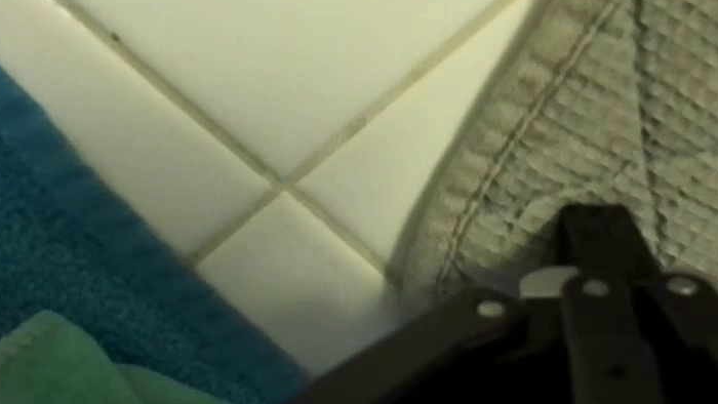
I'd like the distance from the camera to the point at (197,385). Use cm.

17.6

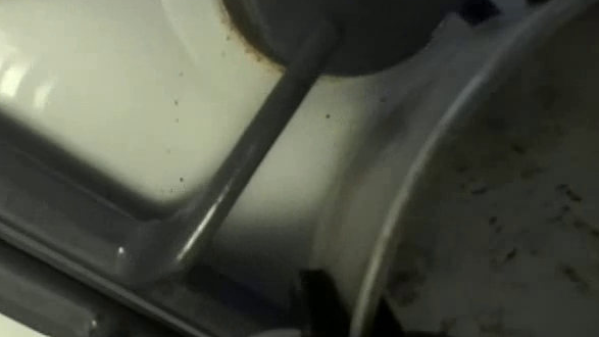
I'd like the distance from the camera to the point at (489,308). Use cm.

19.1

